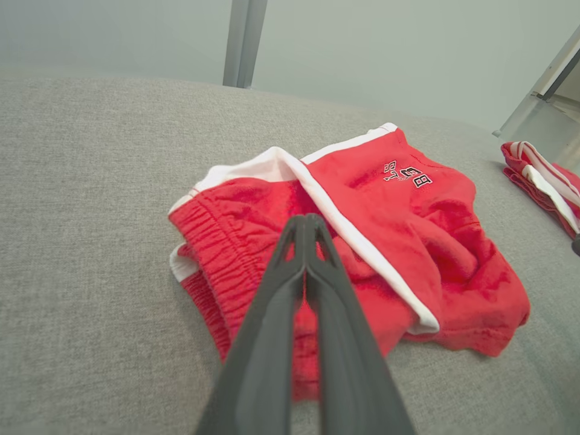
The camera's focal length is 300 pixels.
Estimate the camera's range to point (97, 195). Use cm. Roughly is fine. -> Around 19 centimetres.
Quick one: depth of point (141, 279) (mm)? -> Around 161 millimetres.
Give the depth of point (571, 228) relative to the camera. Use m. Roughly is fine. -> Around 0.34 metres.
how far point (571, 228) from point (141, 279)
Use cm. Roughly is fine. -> Around 46 centimetres.
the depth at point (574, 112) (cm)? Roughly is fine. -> Around 331 centimetres.
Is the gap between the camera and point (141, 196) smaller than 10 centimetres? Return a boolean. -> False
